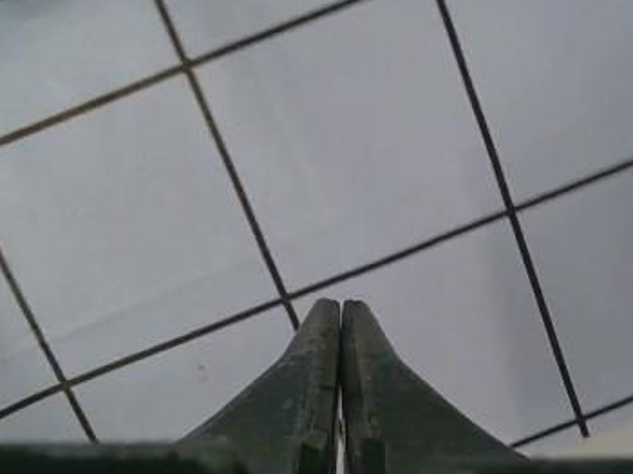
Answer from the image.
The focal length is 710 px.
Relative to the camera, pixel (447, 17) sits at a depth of 0.225 m.
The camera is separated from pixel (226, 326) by 0.245 m.
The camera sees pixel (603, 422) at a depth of 0.256 m.
